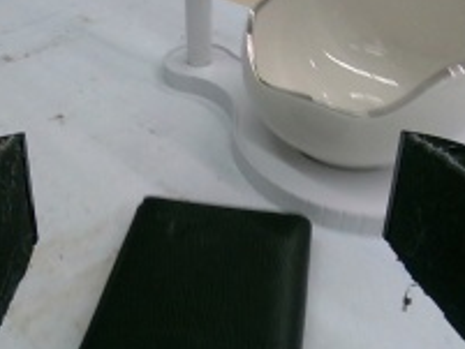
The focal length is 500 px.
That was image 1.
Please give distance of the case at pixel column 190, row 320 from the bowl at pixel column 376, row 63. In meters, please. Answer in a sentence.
The segment joining the case at pixel column 190, row 320 and the bowl at pixel column 376, row 63 has a length of 0.197 metres.

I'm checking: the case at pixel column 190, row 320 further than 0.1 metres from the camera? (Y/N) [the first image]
Y

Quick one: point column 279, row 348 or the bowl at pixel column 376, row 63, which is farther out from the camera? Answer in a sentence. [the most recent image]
As for the bowl at pixel column 376, row 63 and point column 279, row 348, the farther away is the bowl at pixel column 376, row 63.

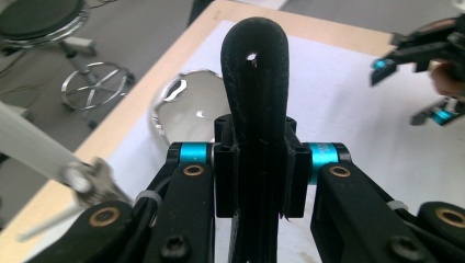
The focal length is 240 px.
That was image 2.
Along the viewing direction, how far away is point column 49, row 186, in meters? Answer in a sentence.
The depth of point column 49, row 186 is 0.375 metres.

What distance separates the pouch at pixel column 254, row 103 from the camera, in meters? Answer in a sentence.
Seen from the camera, the pouch at pixel column 254, row 103 lies at a depth of 0.080 metres.

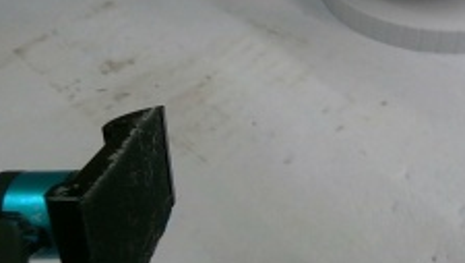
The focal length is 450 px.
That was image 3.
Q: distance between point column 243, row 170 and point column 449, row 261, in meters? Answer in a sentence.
Measured point to point, point column 243, row 170 and point column 449, row 261 are 0.099 metres apart.

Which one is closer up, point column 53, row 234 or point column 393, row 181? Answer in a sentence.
Comparing point column 53, row 234 and point column 393, row 181, the smaller distance from the camera belongs to point column 53, row 234.

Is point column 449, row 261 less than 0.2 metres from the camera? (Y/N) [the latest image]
Y

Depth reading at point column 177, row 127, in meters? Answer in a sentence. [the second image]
Point column 177, row 127 has a depth from the camera of 0.303 metres.

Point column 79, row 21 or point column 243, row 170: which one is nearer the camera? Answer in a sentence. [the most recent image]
Looking at point column 79, row 21 and point column 243, row 170, what sits nearer the lens is point column 243, row 170.

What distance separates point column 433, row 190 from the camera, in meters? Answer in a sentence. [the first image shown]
Looking through the camera, point column 433, row 190 is about 0.096 metres away.

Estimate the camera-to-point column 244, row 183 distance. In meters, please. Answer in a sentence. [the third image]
The estimated depth of point column 244, row 183 from the camera is 0.209 metres.

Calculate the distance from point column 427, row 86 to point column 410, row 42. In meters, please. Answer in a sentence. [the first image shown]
distance from point column 427, row 86 to point column 410, row 42 is roughly 0.075 metres

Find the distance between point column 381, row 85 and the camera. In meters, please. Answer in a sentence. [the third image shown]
From where the picture was taken, point column 381, row 85 is about 0.238 metres away.

